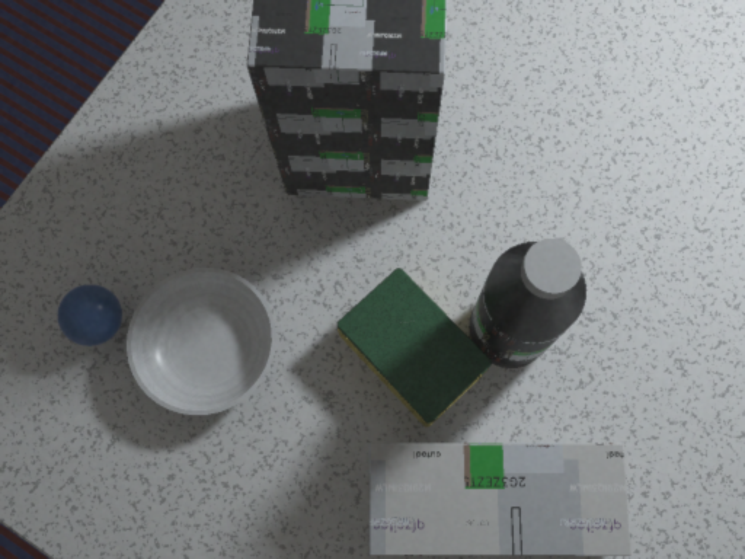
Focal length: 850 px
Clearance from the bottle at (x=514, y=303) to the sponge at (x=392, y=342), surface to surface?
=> about 0.004 meters
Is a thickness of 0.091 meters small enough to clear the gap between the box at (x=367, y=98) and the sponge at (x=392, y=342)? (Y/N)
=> N
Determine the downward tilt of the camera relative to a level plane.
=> about 75°
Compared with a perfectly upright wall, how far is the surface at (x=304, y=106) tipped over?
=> about 0°
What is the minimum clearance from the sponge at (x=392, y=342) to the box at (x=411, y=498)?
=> about 0.015 meters
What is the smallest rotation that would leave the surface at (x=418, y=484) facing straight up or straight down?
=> about 0°
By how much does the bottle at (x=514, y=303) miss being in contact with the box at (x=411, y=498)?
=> about 0.056 meters
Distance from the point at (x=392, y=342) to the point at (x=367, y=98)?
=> about 0.169 meters
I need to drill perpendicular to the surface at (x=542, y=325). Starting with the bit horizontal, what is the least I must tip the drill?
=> about 26°
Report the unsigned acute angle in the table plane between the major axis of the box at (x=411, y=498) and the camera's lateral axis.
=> about 0°
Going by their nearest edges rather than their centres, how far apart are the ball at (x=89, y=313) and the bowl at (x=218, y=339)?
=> about 0.010 meters
